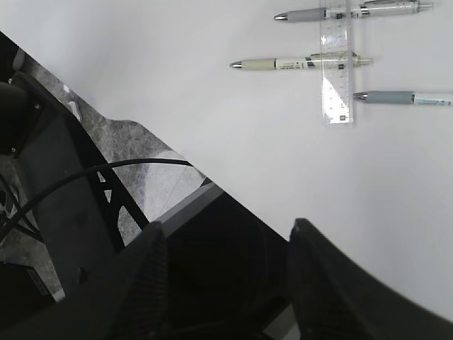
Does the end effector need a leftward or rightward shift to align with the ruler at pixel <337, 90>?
right
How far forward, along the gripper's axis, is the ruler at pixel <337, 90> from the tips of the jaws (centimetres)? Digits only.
24.0
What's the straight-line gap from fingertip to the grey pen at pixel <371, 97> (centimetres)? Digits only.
26.7
